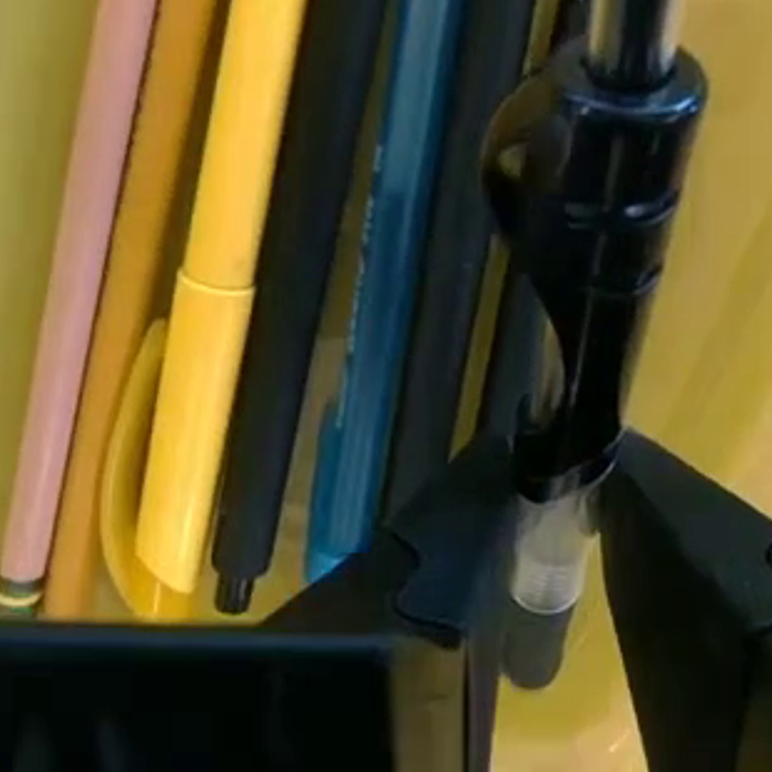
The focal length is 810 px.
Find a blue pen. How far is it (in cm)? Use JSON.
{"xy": [354, 439], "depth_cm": 12.7}
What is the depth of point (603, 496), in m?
0.097
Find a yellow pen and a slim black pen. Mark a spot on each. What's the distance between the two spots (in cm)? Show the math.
Yellow pen: at (210, 312), depth: about 11.6 cm
Slim black pen: at (342, 16), depth: about 10.6 cm
Offset across the image: about 4.4 cm
Depth offset = 11.6 - 10.6 = 1.0 cm
Total distance = sqrt(offset across the image^2 + depth offset^2) = sqrt(4.4^2 + 1.0^2) = 4.5 cm
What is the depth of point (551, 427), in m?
0.089
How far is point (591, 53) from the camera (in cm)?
6.7
